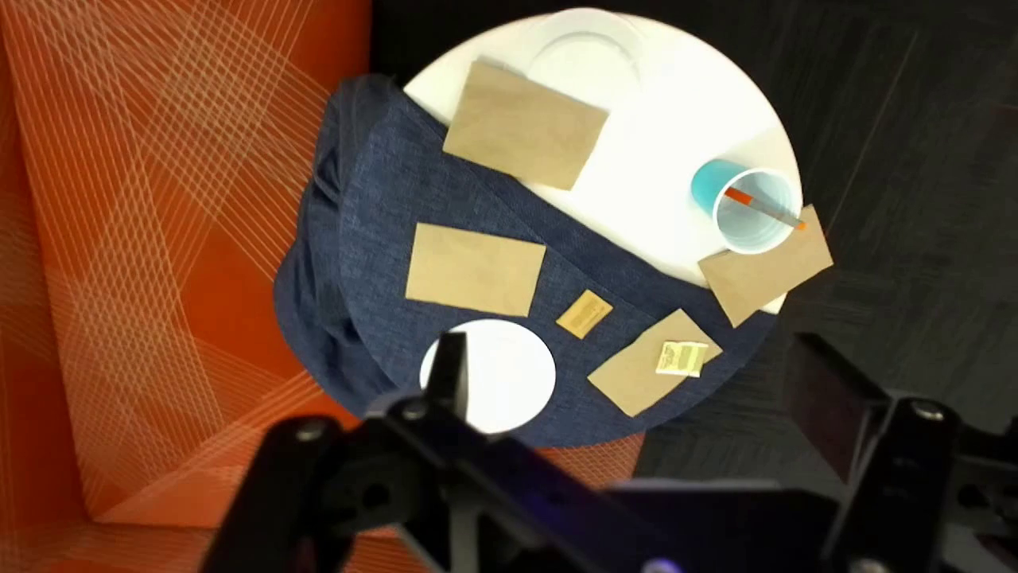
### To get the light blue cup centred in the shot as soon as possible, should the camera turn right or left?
right

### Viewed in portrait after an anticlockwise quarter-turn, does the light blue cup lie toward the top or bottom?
top

